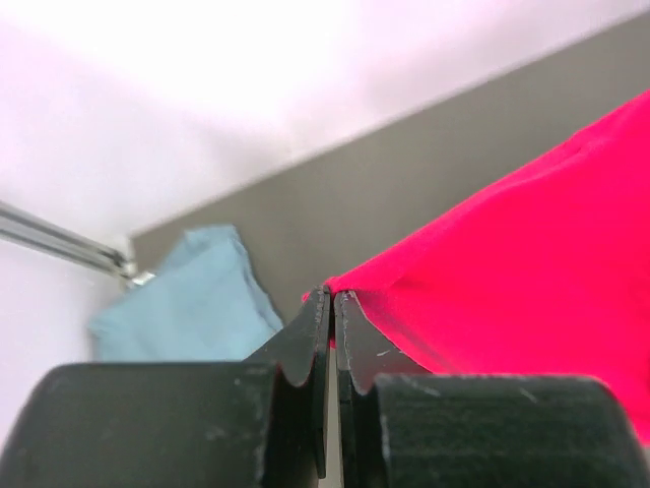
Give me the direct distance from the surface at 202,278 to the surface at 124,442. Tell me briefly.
53.0 cm
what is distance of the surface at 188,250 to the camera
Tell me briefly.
Approximately 58.0 cm.
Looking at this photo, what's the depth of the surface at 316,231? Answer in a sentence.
The camera is 56.5 cm from the surface at 316,231.
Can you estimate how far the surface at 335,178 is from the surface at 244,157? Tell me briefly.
Roughly 13.4 cm in a straight line.
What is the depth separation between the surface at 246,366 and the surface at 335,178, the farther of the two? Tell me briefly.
55.0 cm.
